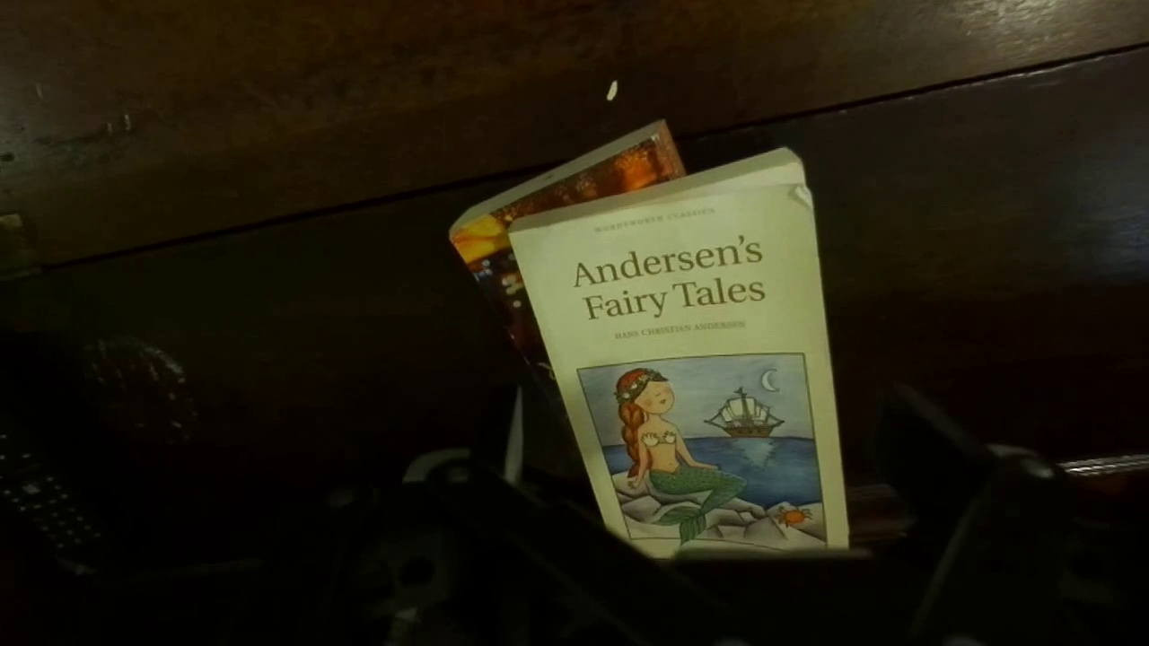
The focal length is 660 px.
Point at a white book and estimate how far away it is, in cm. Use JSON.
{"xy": [671, 276], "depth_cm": 27.8}
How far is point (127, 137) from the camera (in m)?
0.34
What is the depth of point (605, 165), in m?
0.29
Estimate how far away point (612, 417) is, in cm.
32.1
